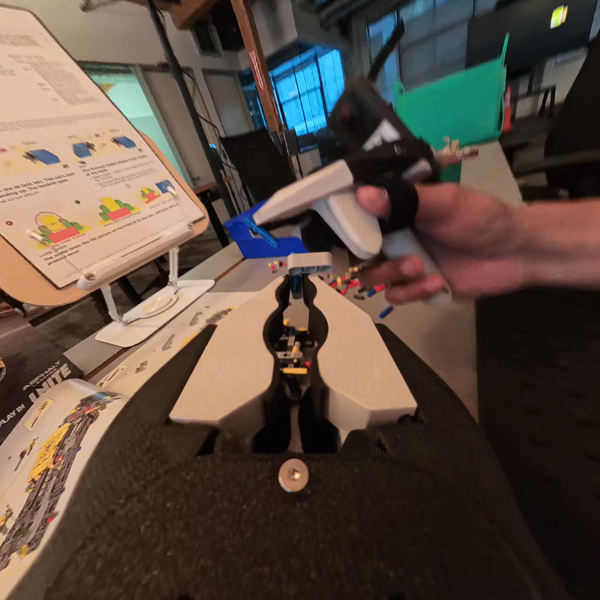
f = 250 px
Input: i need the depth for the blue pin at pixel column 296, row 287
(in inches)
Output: 5.3
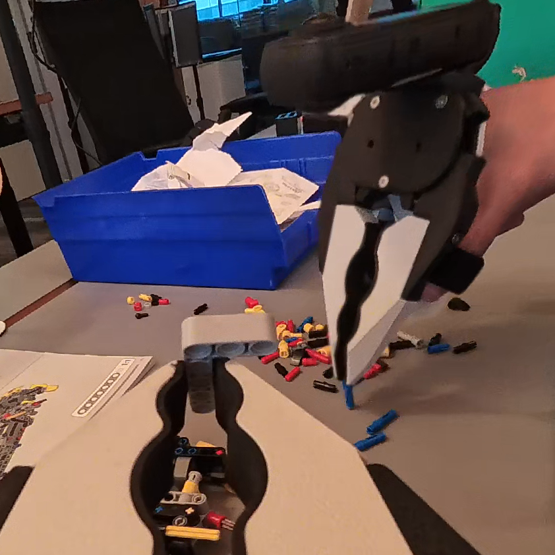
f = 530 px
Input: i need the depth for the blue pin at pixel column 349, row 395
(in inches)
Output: 13.4
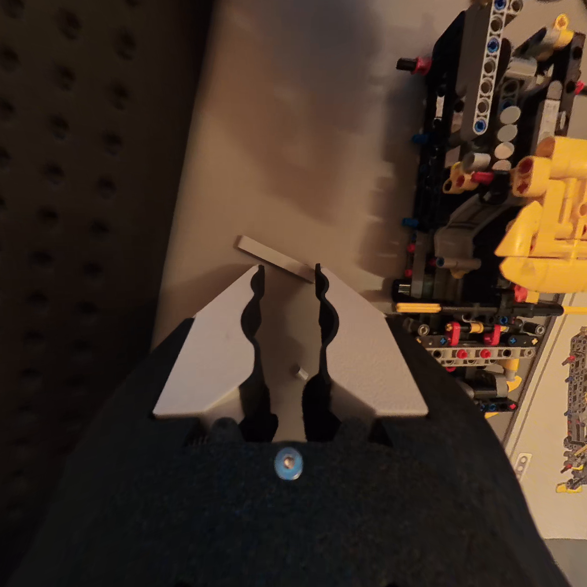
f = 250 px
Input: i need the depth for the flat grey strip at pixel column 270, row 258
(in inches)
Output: 5.9
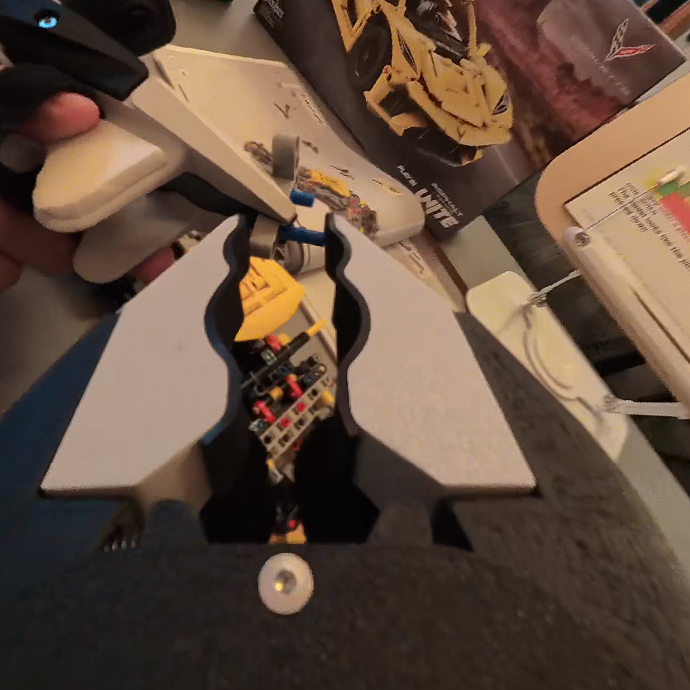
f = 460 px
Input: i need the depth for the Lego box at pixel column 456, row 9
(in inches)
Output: 16.4
